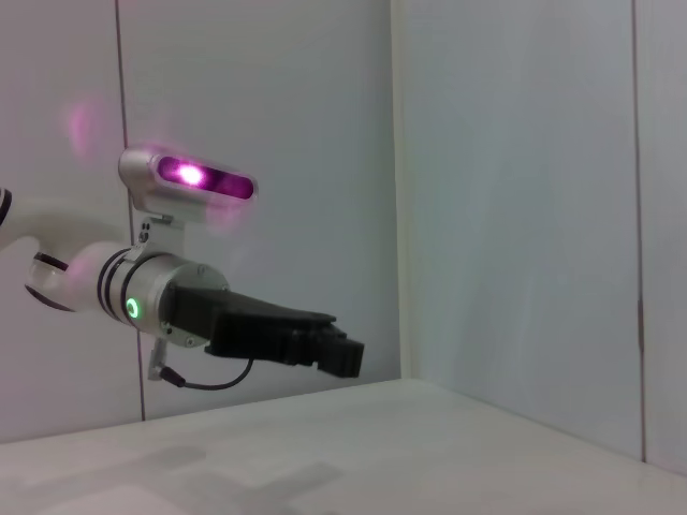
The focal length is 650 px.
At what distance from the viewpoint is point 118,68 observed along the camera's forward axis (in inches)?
28.87

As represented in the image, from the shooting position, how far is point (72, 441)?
724 mm

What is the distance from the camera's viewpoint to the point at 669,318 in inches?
21.90

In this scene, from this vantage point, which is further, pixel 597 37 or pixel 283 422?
pixel 283 422

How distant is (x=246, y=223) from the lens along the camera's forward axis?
824mm

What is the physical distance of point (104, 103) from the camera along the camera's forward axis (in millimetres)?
731

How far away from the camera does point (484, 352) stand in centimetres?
79.7

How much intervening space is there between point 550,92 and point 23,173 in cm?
55.7

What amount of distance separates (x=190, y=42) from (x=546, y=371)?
0.551 m

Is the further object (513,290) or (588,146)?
(513,290)

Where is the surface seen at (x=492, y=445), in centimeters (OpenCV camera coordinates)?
(14.4, 19.0, 66.7)

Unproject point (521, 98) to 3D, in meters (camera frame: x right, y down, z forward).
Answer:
(0.180, -0.171, 0.692)

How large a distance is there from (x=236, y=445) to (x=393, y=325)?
0.326 metres

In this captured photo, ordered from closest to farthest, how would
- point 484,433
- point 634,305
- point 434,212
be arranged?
point 634,305 → point 484,433 → point 434,212

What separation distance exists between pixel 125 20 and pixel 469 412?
599mm

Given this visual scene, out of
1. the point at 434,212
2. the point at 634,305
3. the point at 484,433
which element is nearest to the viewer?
the point at 634,305

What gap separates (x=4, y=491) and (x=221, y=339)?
34.3cm

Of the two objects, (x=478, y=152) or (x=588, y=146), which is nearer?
(x=588, y=146)

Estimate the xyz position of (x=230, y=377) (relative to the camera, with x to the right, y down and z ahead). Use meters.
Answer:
(-0.155, 0.151, 0.837)

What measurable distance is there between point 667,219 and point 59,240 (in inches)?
19.28

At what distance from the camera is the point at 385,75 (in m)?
0.899

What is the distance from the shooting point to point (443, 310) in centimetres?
86.2

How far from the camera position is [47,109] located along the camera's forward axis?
70.6 cm
